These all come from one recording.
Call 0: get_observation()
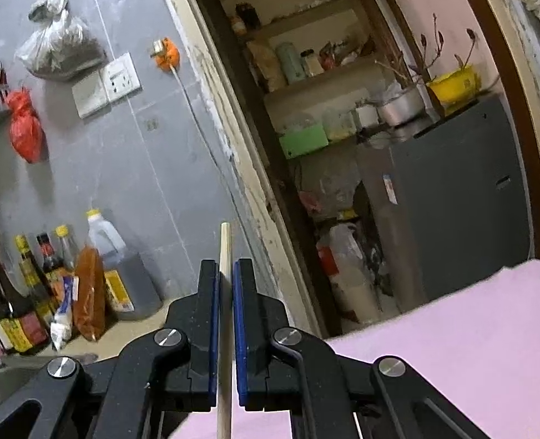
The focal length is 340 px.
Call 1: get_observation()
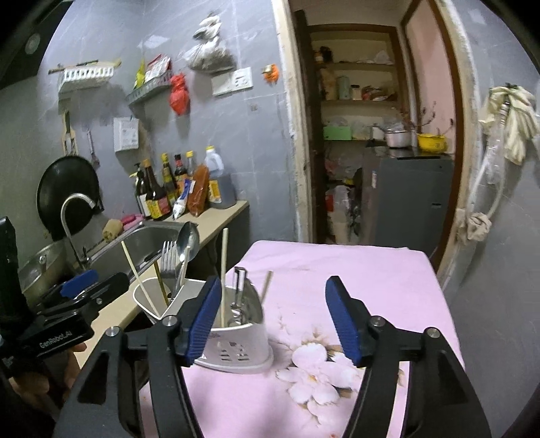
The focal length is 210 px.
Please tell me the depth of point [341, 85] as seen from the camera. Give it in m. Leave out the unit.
1.496
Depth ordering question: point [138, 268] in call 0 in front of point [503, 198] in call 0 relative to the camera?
yes
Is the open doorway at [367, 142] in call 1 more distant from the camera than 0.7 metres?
yes
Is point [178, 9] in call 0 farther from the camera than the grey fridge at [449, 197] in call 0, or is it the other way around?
grey fridge at [449, 197] in call 0
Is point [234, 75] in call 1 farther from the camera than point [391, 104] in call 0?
no
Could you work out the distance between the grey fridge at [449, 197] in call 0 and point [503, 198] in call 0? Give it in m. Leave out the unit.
0.242
